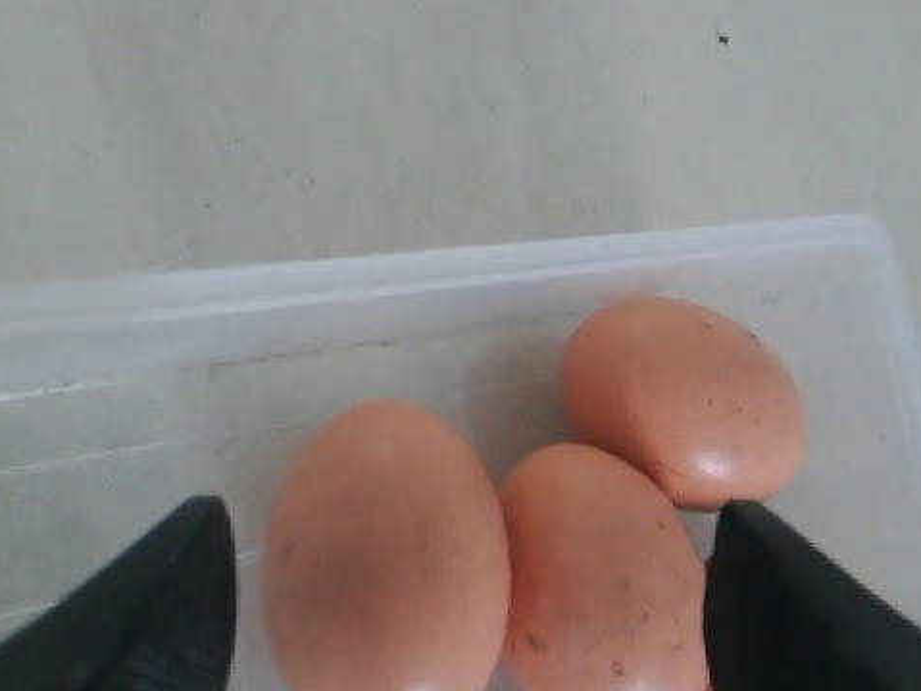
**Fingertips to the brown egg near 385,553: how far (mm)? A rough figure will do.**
29 mm away.

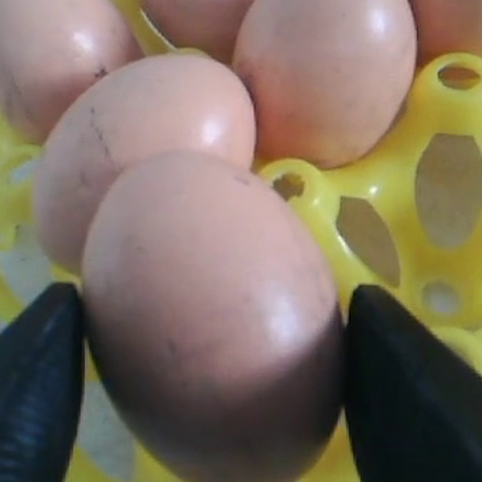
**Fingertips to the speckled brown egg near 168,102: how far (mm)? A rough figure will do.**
46 mm away.

